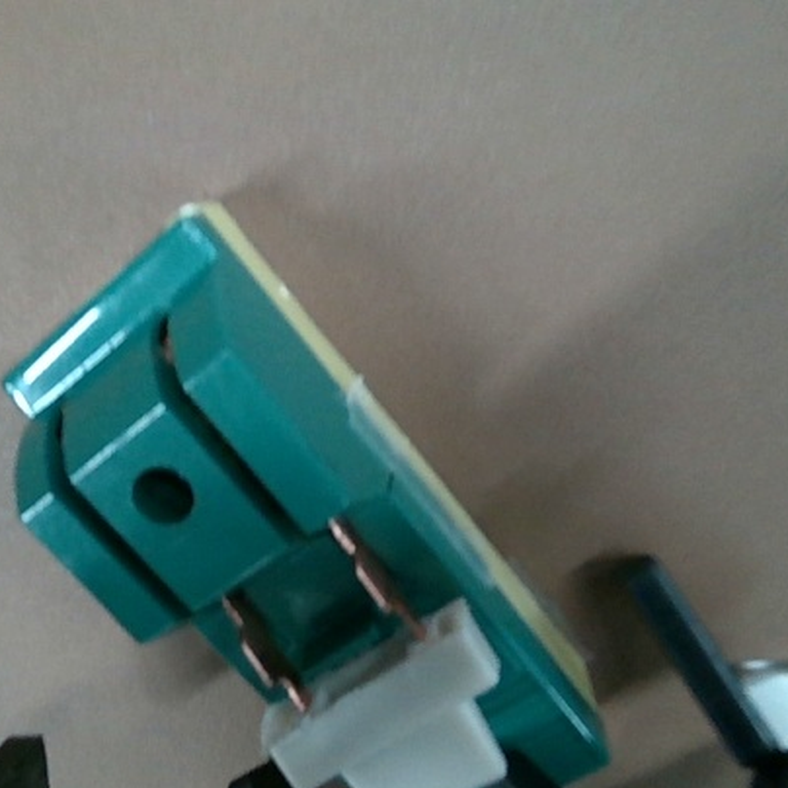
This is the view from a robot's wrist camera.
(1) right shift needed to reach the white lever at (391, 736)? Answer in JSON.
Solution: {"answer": true}
